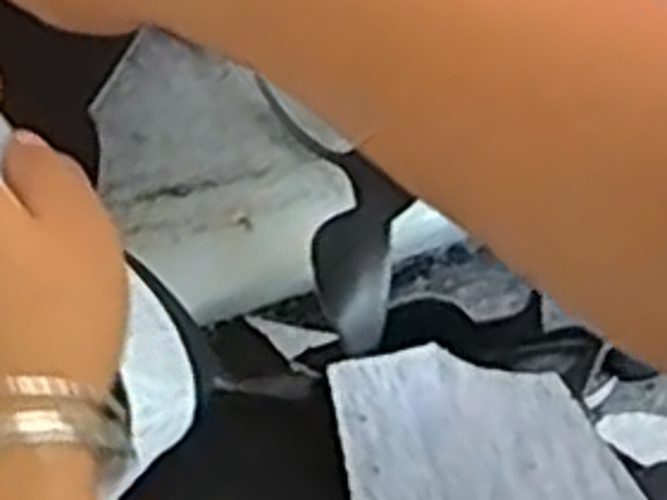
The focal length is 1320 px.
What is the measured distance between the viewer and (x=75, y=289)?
36.9cm

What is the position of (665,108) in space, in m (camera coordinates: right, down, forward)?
(0.078, -0.033, 0.313)

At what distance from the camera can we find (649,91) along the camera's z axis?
315 mm

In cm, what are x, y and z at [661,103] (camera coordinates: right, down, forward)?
(7.7, -3.4, 31.4)

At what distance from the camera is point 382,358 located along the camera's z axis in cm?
47.8

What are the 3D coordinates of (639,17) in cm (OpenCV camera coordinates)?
(7.4, -5.6, 32.4)

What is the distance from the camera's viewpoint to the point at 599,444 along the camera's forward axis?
46.3cm

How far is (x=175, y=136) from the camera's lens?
491 mm

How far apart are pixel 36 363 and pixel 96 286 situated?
3.2 centimetres

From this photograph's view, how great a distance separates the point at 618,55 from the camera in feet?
1.046

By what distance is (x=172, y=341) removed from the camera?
0.456m

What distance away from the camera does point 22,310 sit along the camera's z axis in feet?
1.166

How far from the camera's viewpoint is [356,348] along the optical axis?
47.5 cm
